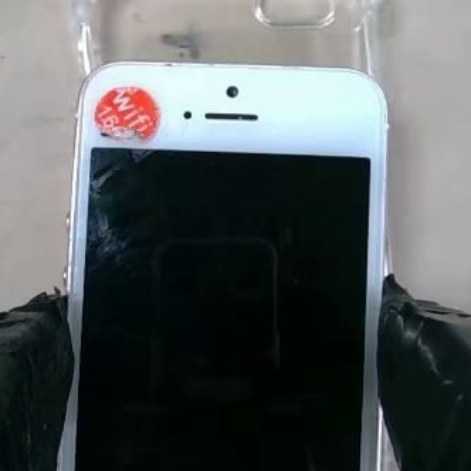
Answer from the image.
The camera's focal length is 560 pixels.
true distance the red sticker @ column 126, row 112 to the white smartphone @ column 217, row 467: 2.5 inches.
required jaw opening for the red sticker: 0.4 inches.
